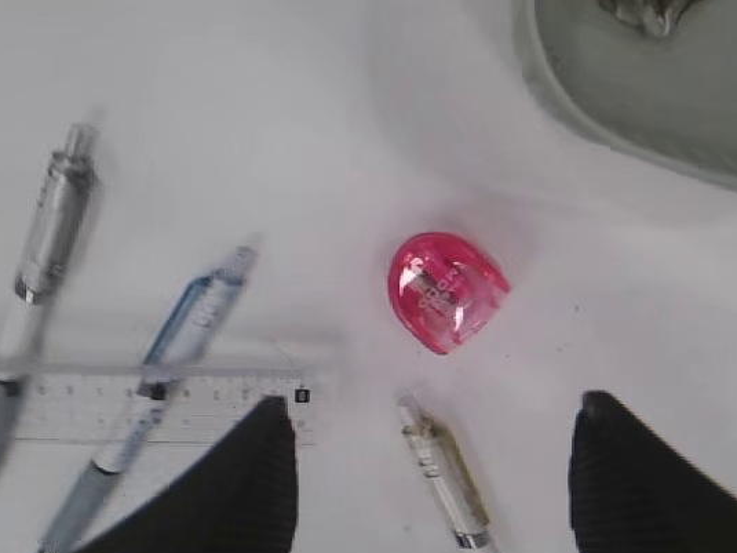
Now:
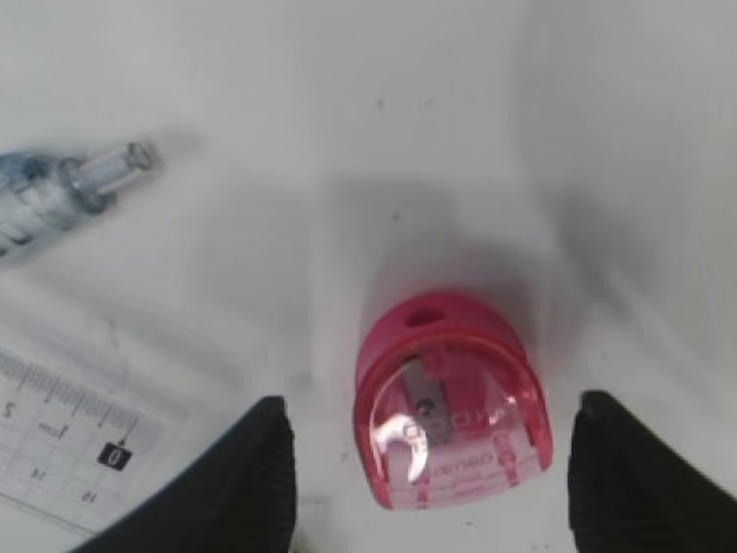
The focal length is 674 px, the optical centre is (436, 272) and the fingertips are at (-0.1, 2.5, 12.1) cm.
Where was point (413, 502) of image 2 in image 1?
[454, 344]
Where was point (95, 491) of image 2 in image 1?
[301, 419]
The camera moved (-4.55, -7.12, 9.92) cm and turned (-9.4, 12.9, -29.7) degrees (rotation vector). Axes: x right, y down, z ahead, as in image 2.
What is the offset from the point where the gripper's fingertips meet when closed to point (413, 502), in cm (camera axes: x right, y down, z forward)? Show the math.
In image 1: (454, 344)
Lens distortion: small
With the camera's turn undone = (454, 344) rotated by (9.4, -12.9, 29.7) degrees = (297, 198)
Disparity in y = 198 - 502 = -304 px
Pixels from centre = 198 - 272 = -74 px
Depth = (focal length × move down - pixels from centre × move ahead) / disparity = (674 × (-7.12) - (-74) × 9.92) / (-304) = (-4798.88 - (-734.08)) / (-304) = -4064.8 / (-304) = 13.4 cm
Right of the camera = (x - centre x) × depth / focal length = (413 - 436) × 13.4 / 674 = -0.5 cm
Down from the camera = (y - centre y) × depth / focal length = (502 - 272) × 13.4 / 674 = 4.6 cm
From the fingertips = (right, down, depth) - fingertips = (-0.5, 4.6, 13.4) - (-0.1, 2.5, 12.1) = (-0.4, 2.1, 1.3) cm
Between the fingers? no
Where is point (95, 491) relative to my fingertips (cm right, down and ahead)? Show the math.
In image 1: (301, 419)
Lens distortion: small
With the camera's turn undone = (301, 419) rotated by (9.4, -12.9, 29.7) degrees = (110, 186)
Disparity in y = 186 - 491 = -305 px
Pixels from centre = 186 - 272 = -86 px
Depth = (focal length × move down - pixels from centre × move ahead) / disparity = (674 × (-7.12) - (-86) × 9.92) / (-305) = (-4798.88 - (-853.12)) / (-305) = -3945.76 / (-305) = 12.9 cm
Right of the camera = (x - centre x) × depth / focal length = (95 - 436) × 12.9 / 674 = -6.5 cm
Down from the camera = (y - centre y) × depth / focal length = (491 - 272) × 12.9 / 674 = 4.2 cm
From the fingertips = (right, down, depth) - fingertips = (-6.5, 4.2, 12.9) - (-0.1, 2.5, 12.1) = (-6.4, 1.7, 0.8) cm
Between the fingers? no
